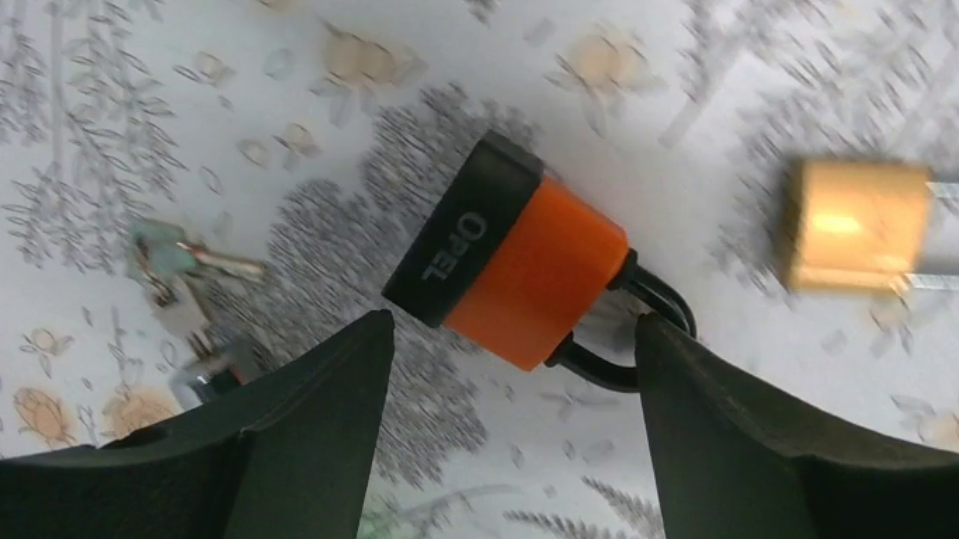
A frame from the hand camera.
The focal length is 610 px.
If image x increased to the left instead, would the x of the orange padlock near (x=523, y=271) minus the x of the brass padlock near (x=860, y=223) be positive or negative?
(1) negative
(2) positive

(2)

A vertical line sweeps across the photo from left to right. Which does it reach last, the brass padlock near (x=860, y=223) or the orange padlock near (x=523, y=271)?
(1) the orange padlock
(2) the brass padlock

(2)

